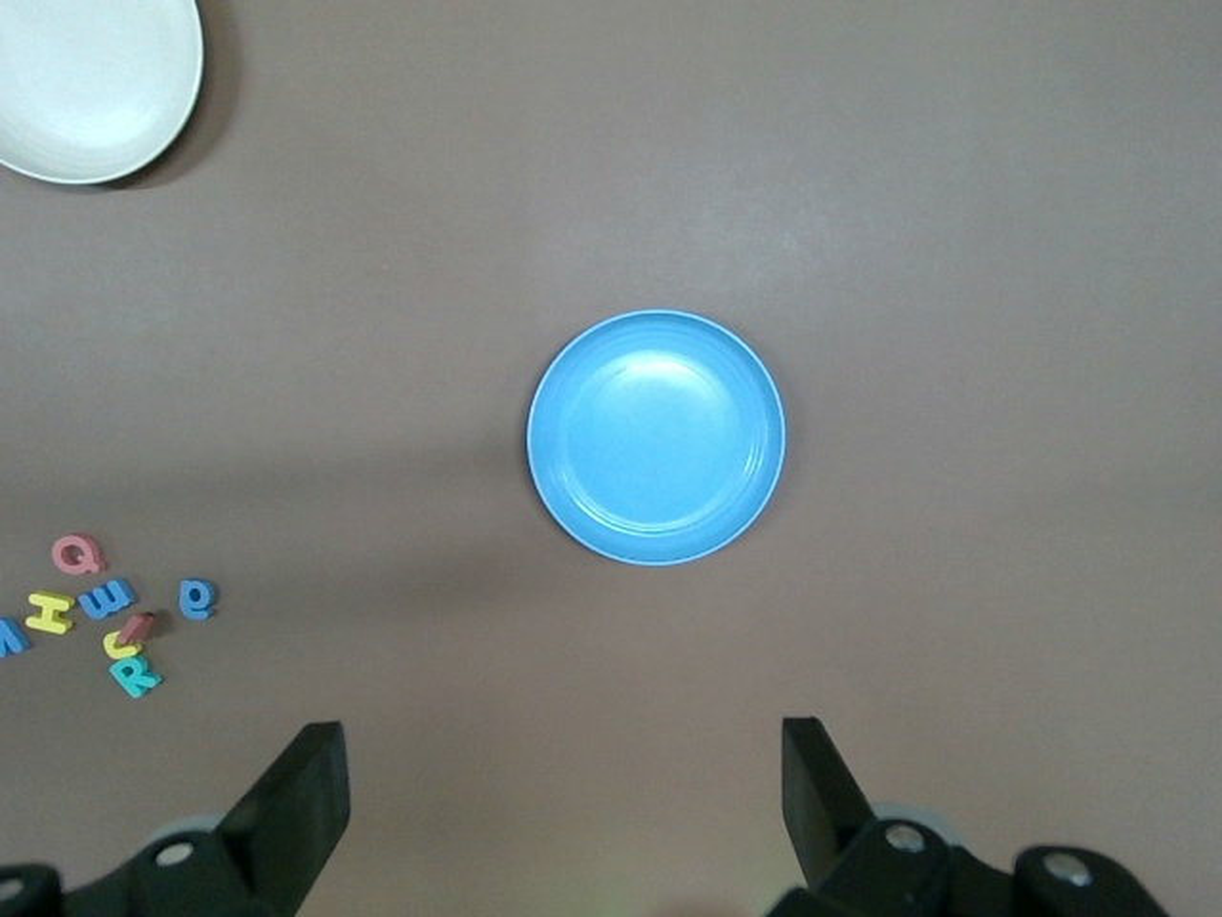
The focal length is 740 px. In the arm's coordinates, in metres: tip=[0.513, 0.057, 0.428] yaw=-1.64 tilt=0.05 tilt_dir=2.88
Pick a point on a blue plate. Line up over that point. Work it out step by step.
Blue plate: pixel (655, 430)
Where the gripper would land: (601, 447)
Offset right in the image ≈ 0.043 m
Offset up in the image ≈ 0.013 m
Image right, in the arm's axes = (cos(yaw), sin(yaw)) = (cos(-1.64), sin(-1.64)) = (-0.069, -0.998)
Image up, in the arm's axes = (-sin(yaw), cos(yaw)) = (0.998, -0.069)
Move = offset right * image right + offset up * image up = 0.043 * (-0.069, -0.998) + 0.013 * (0.998, -0.069) = (0.010, -0.044) m
Goal = tip + move = (0.513, 0.057) + (0.010, -0.044) = (0.523, 0.013) m
Distance to move = sqrt(0.010^2 + (-0.044)^2) = 0.045 m
Lined up before moving (within 0.02 m)? 0.045 >= 0.02, so no
